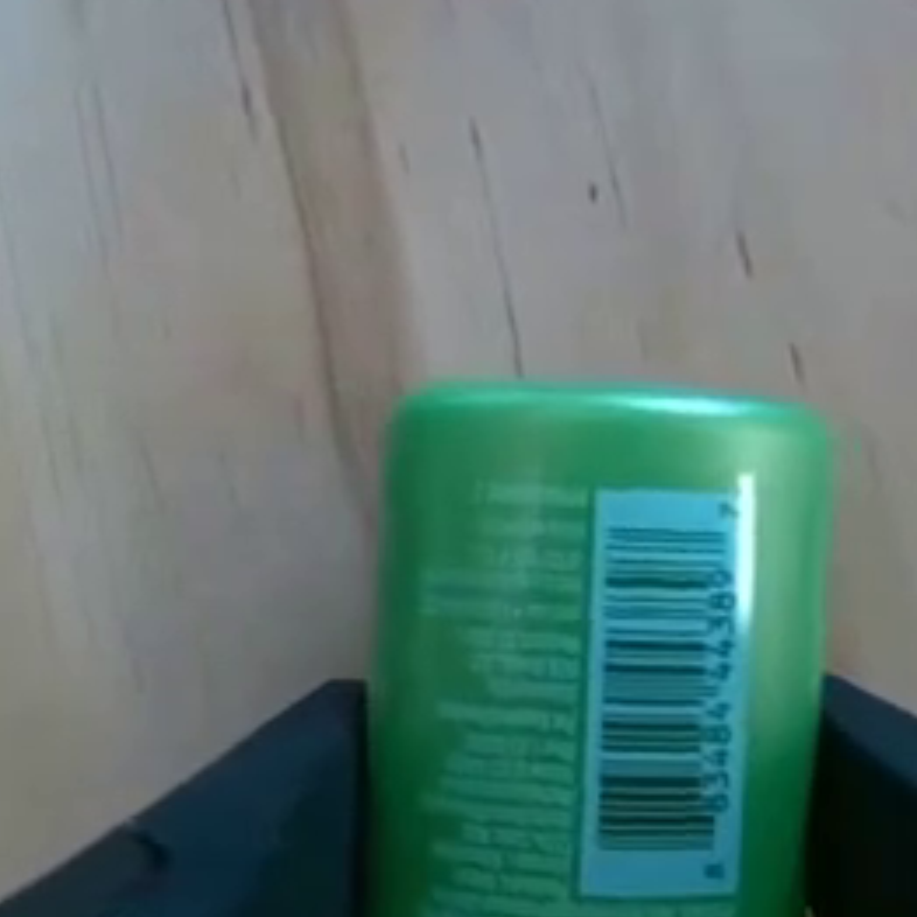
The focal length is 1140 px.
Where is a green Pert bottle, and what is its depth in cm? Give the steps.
Location: (607, 509)
Edge pixels: (369, 760), (806, 790)
Apparent size = √((806 - 369)² + (790 - 760)²) = 438 px
True size ≈ 3.3 cm
Depth = focal length × true size / apparent size = 1140 × 3.3 / 438 = 8.6 cm
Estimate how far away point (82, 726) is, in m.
0.108
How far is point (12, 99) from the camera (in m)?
0.109
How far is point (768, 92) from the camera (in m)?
0.101
